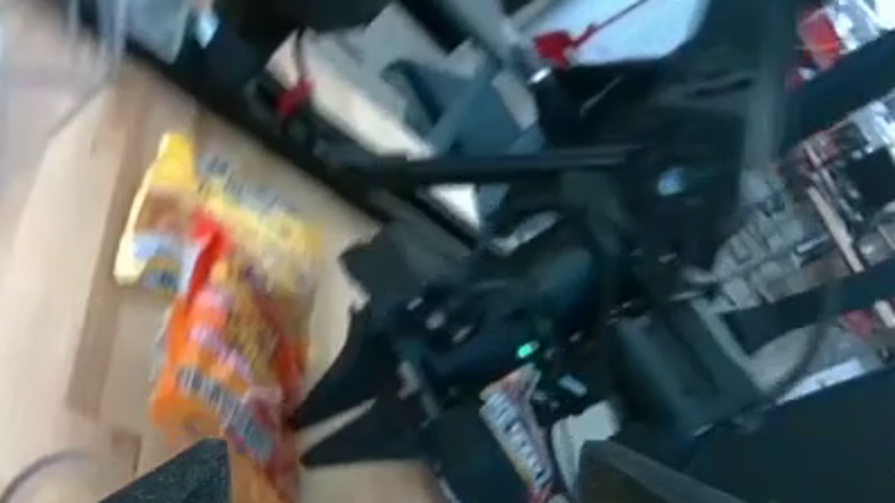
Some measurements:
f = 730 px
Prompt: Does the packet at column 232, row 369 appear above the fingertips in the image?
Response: yes

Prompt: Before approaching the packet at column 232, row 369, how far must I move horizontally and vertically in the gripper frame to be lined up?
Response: 0.067m to the left, 0.085m down

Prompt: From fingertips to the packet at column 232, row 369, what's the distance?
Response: 0.275m

